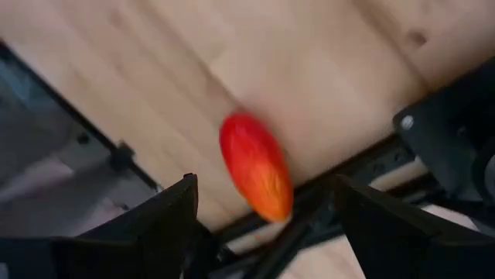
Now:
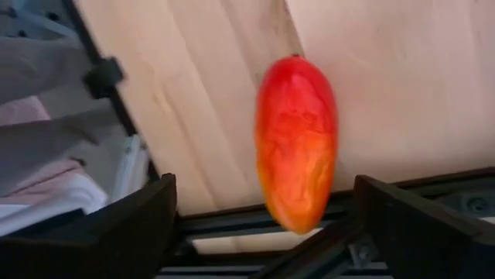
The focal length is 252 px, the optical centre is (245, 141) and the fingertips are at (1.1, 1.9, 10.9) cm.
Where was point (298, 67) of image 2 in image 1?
[236, 122]
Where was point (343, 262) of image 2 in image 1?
[307, 232]
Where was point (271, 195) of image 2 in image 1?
[254, 205]
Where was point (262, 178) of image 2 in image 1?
[244, 197]
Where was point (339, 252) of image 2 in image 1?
[304, 227]
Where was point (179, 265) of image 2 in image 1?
[221, 267]
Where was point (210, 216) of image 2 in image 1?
[230, 227]
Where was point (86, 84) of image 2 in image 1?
[111, 164]
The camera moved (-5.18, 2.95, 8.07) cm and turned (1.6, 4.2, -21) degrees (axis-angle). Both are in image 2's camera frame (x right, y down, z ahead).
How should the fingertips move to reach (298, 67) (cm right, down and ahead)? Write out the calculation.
Same point in image 1: (236, 122)
Lens distortion: small
Corrected for the turn = (236, 122) rotated by (-1.6, -4.2, 21) degrees = (224, 124)
Shift in x = 224 - 298 = -74 px
Pixels from centre = 224 - 245 = -21 px
Depth = (focal length * move right - pixels from centre * move ahead) / shift = (252 * (-5.18) - (-21) * 8.07) / (-74) = (-1305.36 - (-169.47)) / (-74) = -1135.89 / (-74) = 15.3 cm
Right of the camera = (x - centre x) * depth / focal length = (298 - 245) * 15.3 / 252 = 3.2 cm
Down from the camera = (y - centre y) * depth / focal length = (67 - 141) * 15.3 / 252 = -4.5 cm
From the fingertips = (right, down, depth) - fingertips = (3.2, -4.5, 15.3) - (1.1, 1.9, 10.9) = (2.1, -6.4, 4.4) cm
Between the fingers? no
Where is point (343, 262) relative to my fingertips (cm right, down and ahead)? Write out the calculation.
Same point in image 1: (307, 232)
Lens distortion: small
Corrected for the turn = (307, 232) rotated by (-1.6, -4.2, 21) degrees = (251, 252)
Shift in x = 251 - 343 = -92 px
Pixels from centre = 251 - 245 = 6 px
Depth = (focal length * move right - pixels from centre * move ahead) / shift = (252 * (-5.18) - 6 * 8.07) / (-92) = (-1305.36 - 48.42) / (-92) = -1353.78 / (-92) = 14.7 cm
Right of the camera = (x - centre x) * depth / focal length = (343 - 245) * 14.7 / 252 = 5.7 cm
Down from the camera = (y - centre y) * depth / focal length = (262 - 141) * 14.7 / 252 = 7.1 cm
From the fingertips = (right, down, depth) - fingertips = (5.7, 7.1, 14.7) - (1.1, 1.9, 10.9) = (4.6, 5.2, 3.8) cm
Between the fingers? no
